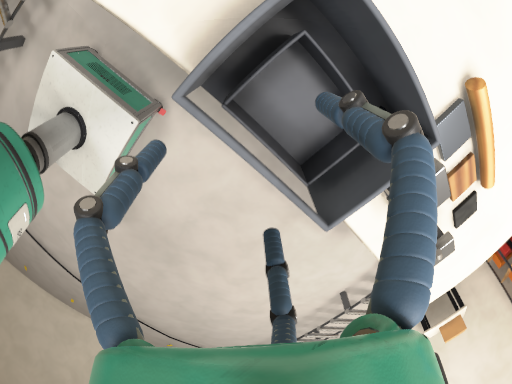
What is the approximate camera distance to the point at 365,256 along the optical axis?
1.741 meters

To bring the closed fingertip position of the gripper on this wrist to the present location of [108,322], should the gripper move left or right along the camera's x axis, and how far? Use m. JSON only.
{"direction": "left", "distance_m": 0.040}

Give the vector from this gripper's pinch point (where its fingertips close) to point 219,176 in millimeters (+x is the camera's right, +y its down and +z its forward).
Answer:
(-201, -68, 1064)

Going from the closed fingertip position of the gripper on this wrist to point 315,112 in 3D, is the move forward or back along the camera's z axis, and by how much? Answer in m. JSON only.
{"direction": "forward", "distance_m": 0.094}

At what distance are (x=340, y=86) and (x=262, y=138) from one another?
0.110 metres

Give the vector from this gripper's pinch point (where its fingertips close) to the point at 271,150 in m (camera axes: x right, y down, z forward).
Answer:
(0.021, -0.026, 0.073)

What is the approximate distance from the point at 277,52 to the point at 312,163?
149mm

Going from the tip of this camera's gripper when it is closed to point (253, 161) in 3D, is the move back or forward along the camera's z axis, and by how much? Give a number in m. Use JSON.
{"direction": "forward", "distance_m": 0.030}

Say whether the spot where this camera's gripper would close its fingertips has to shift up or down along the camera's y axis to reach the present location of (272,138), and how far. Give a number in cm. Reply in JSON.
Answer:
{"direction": "up", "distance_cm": 5.0}

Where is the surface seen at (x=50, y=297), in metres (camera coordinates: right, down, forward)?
(-3.568, 1.832, 2.351)

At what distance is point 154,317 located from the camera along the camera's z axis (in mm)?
2393

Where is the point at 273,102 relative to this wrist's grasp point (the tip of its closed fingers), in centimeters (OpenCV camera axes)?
(2.5, -8.9, 8.6)

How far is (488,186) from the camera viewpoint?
318mm

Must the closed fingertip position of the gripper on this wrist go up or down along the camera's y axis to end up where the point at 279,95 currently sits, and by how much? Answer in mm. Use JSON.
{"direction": "up", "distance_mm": 96}

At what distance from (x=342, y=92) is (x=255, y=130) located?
0.118 m

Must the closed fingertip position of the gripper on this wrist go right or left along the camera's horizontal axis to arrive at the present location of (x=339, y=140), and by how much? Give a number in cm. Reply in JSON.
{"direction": "right", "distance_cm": 11.1}

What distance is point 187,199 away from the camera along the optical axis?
1.313 m

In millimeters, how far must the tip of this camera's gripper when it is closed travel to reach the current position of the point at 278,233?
69

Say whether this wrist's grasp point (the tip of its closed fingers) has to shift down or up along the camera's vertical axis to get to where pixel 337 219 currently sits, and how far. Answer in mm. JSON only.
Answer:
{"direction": "down", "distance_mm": 50}

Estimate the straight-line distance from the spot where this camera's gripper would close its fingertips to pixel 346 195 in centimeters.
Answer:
14.5
